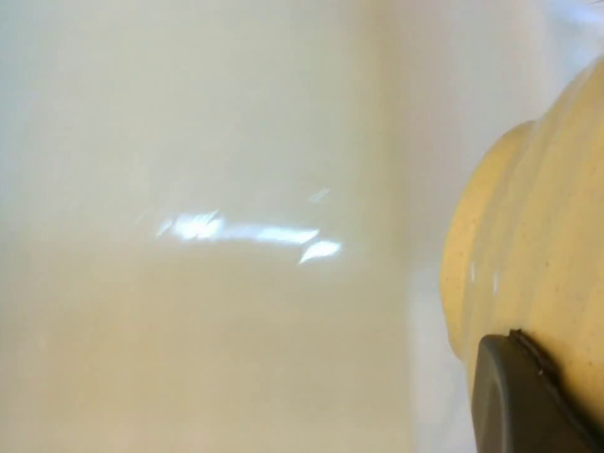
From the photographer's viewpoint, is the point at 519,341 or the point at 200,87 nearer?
the point at 519,341

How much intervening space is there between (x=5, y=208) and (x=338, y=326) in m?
0.212

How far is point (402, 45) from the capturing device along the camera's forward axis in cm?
45.7

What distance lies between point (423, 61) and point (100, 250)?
27.3cm

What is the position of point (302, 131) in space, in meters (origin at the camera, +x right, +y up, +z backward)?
(0.001, 0.067, -0.404)

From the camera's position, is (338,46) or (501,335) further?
(338,46)

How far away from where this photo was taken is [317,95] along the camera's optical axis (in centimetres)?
41.6

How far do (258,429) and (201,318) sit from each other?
77 millimetres

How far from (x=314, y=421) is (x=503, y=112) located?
0.837 feet

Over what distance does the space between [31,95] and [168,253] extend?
12.1 centimetres

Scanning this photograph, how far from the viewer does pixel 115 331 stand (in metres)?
0.327

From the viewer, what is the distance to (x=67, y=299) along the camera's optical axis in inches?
12.64

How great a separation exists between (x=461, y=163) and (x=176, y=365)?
229 mm

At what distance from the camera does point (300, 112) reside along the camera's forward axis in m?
0.407

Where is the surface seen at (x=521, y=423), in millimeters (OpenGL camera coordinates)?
(33, -30, -85)

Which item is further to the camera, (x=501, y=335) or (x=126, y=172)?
(x=126, y=172)

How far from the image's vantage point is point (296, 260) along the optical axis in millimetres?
381

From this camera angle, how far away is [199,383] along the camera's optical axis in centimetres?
33.9

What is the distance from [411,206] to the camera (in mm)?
427

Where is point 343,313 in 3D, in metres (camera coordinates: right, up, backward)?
(0.029, -0.059, -0.388)

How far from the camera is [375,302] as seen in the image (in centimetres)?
39.9
